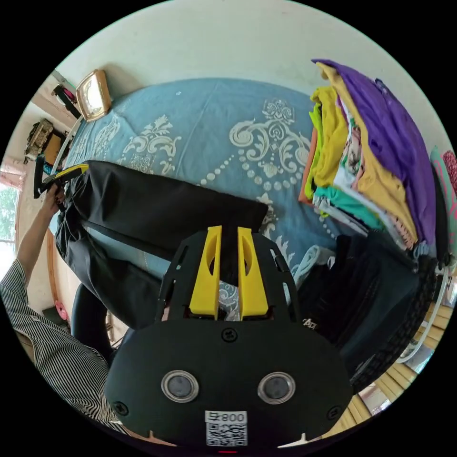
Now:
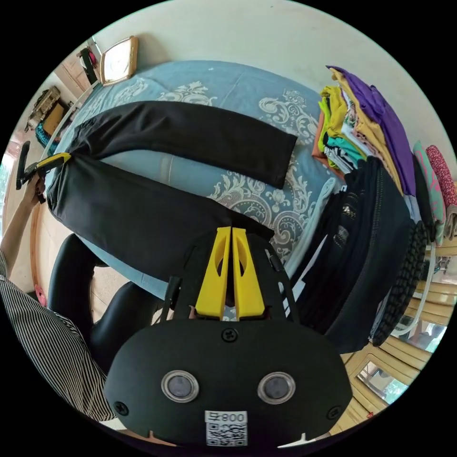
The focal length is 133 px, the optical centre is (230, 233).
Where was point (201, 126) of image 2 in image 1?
[164, 187]
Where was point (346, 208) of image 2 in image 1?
[307, 321]
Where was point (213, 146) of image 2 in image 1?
[177, 214]
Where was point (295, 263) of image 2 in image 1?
hidden
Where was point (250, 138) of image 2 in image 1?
[216, 196]
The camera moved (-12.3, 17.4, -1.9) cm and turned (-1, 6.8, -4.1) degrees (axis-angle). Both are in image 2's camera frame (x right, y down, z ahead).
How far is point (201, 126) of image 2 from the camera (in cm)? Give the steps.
Same point in image 1: (164, 187)
Lens distortion: too large to triangulate
Estimated depth ≈ 32.4 cm
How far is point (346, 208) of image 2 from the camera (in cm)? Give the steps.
Same point in image 1: (307, 321)
Lens distortion: too large to triangulate
Estimated depth ≈ 18.1 cm
